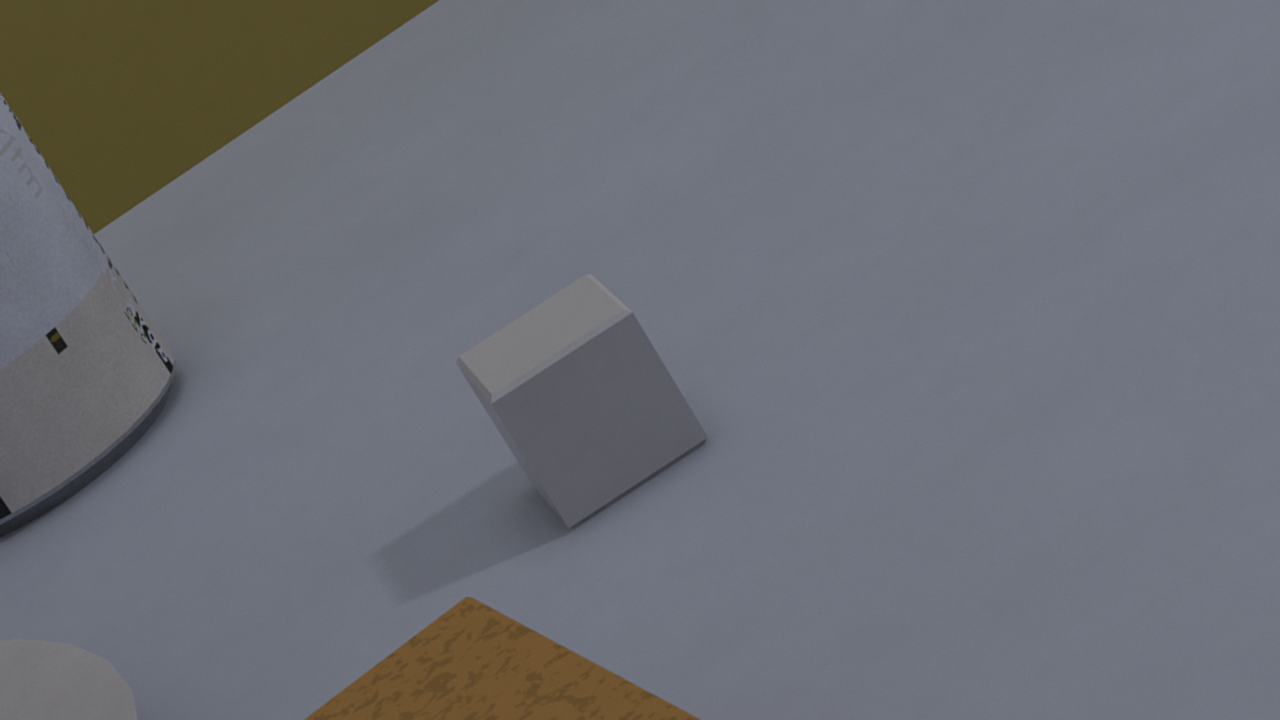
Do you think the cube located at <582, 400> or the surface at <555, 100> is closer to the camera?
cube located at <582, 400>
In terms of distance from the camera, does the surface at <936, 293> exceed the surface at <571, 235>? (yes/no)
no
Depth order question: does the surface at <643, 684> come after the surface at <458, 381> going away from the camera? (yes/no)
no
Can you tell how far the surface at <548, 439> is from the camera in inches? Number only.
24.7
